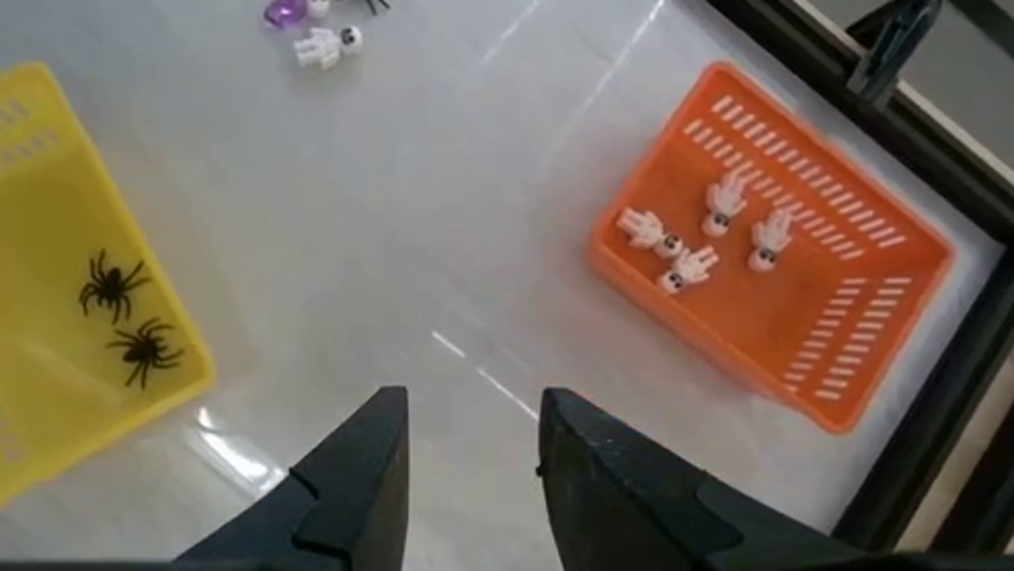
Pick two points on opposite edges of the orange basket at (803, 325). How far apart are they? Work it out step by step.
Physical span ~ 15.2 cm
Edges: (645, 156), (902, 344)
Apparent span = sqrt((902 - 645)**2 + (344 - 156)**2) = 318 px
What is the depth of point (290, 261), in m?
0.33
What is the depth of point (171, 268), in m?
0.32
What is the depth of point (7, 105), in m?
0.28
